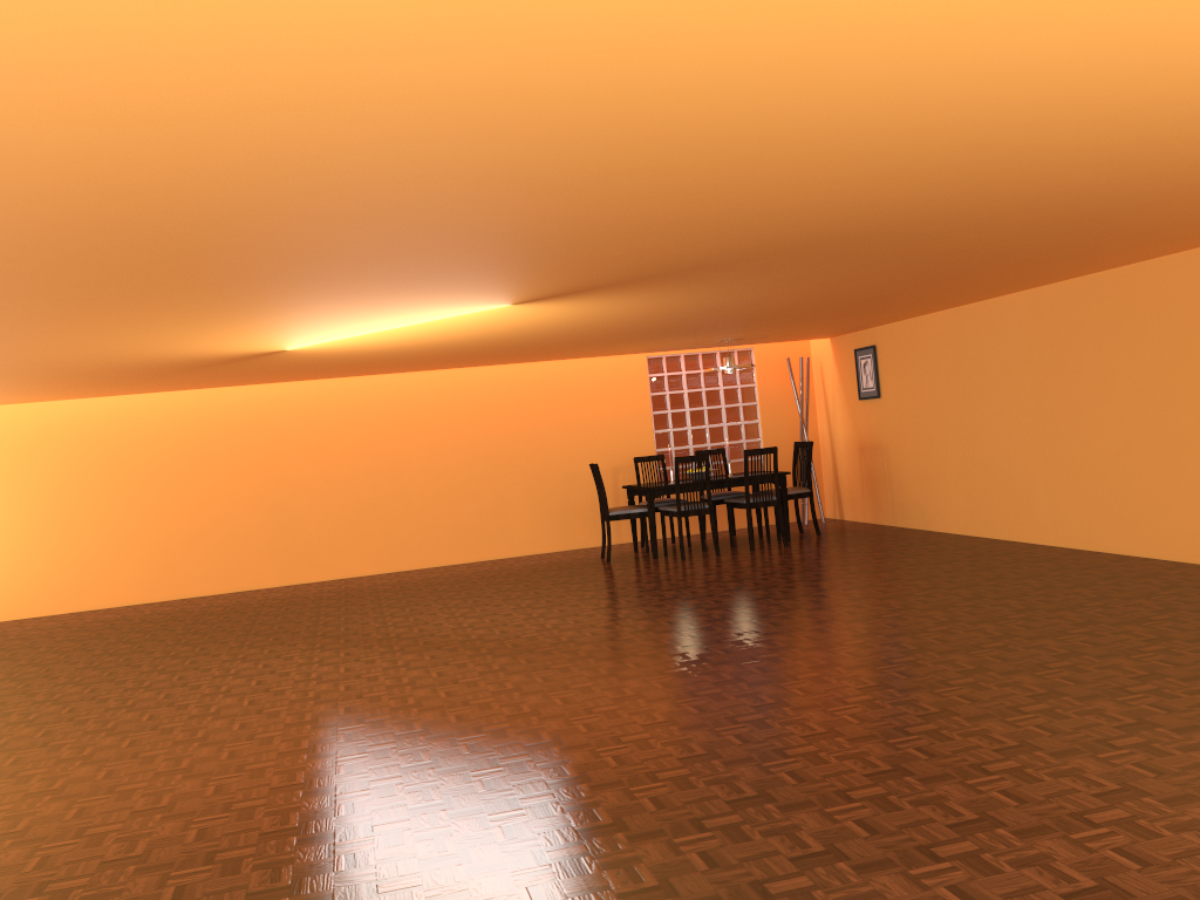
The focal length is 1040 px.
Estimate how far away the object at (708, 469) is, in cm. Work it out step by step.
Edges: (680, 472), (723, 472)
Physical size ≈ 35.4 cm
Size in pixels = 723 - 680 = 43 px
Depth = focal length * physical size / size in pixels = 1040 * 35.4 / 43 = 856.2 cm
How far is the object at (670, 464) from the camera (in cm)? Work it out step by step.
Edges: (670, 450), (670, 482)
Physical size ≈ 26.3 cm
Size in pixels = 482 - 450 = 32 px
Depth = focal length * physical size / size in pixels = 1040 * 26.3 / 32 = 854.8 cm
